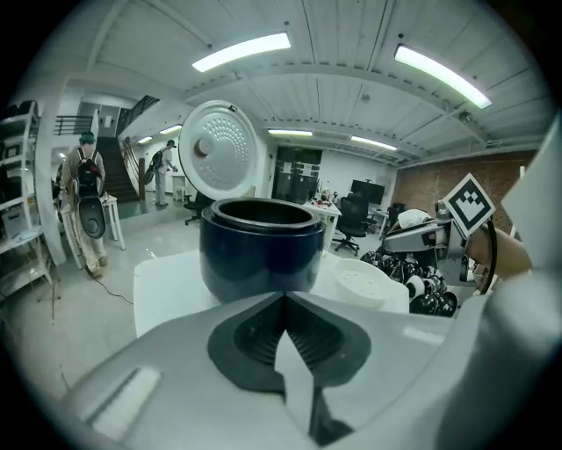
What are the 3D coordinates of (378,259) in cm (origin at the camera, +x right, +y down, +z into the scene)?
(122.6, 41.5, 145.0)

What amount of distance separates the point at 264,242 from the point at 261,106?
3.711 metres

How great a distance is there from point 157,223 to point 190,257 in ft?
9.385

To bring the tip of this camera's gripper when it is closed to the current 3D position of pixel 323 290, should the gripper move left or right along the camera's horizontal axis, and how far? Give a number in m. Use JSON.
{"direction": "right", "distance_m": 0.120}

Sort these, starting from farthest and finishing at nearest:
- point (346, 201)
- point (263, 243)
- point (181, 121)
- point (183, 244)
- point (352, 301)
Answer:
1. point (181, 121)
2. point (346, 201)
3. point (183, 244)
4. point (352, 301)
5. point (263, 243)

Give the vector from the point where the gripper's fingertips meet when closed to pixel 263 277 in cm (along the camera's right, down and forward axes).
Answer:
(-3.5, 2.2, 8.1)

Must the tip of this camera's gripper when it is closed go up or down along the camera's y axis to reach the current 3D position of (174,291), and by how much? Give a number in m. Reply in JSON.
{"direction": "down", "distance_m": 0.112}

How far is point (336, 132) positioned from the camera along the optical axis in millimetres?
2861

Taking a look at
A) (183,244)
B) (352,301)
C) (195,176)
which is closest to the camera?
(195,176)

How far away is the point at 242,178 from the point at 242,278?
31.2cm

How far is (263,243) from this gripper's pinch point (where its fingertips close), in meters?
0.082

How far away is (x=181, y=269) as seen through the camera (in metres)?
0.350

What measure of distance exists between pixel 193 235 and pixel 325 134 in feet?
14.463

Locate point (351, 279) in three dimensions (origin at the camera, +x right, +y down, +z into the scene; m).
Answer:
(0.249, 0.188, 0.423)

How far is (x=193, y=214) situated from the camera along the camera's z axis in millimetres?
2970

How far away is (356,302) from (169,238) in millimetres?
2546

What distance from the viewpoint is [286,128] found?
3.169 m

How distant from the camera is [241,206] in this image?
339 mm

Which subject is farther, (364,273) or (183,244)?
(183,244)

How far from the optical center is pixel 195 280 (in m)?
0.323

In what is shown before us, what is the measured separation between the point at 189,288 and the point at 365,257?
74.11 inches

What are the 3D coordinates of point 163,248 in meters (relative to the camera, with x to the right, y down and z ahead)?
(-1.712, 0.307, 1.543)

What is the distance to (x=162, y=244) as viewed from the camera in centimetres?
159.8

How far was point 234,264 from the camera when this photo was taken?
0.186 m

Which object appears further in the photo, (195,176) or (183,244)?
(183,244)

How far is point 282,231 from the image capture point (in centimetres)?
18.9

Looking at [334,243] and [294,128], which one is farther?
[294,128]
